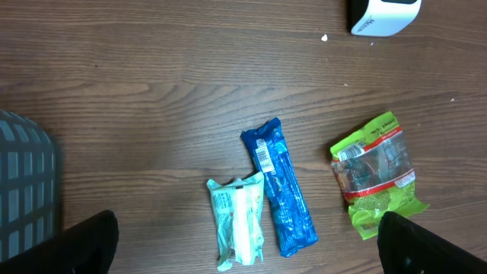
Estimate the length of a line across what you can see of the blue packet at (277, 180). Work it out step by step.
True size ≈ 18.6 cm
Opposite edges: (260, 127), (300, 248)
Size in the image = √((300 − 260)² + (248 − 127)²) = 127 px
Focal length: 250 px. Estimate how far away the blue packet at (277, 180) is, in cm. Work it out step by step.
Distance = focal length × true size / size in the image = 250 × 18.6 / 127 = 36.6 cm
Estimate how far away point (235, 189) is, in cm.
33.4
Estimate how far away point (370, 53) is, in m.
0.423
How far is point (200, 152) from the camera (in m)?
0.362
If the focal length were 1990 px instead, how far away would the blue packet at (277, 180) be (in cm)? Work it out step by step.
Distance = focal length × true size / size in the image = 1990 × 18.6 / 127 = 291.4 cm
